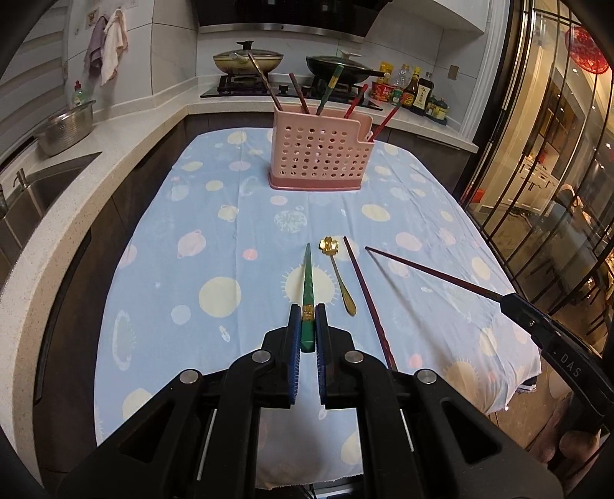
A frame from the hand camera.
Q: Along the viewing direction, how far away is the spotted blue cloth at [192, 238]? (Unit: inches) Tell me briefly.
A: The range from the camera to the spotted blue cloth at [192, 238] is 12.2 in.
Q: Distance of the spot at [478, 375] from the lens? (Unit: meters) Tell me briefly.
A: The distance between the lens and the spot at [478, 375] is 0.218 m.
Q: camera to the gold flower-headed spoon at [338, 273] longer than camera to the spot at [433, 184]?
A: no
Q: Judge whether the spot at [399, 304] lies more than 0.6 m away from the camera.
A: no
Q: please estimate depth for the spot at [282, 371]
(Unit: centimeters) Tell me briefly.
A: Seen from the camera, the spot at [282, 371] lies at a depth of 7.1 cm.
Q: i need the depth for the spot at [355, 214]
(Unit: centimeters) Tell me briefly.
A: The depth of the spot at [355, 214] is 40.0 cm.
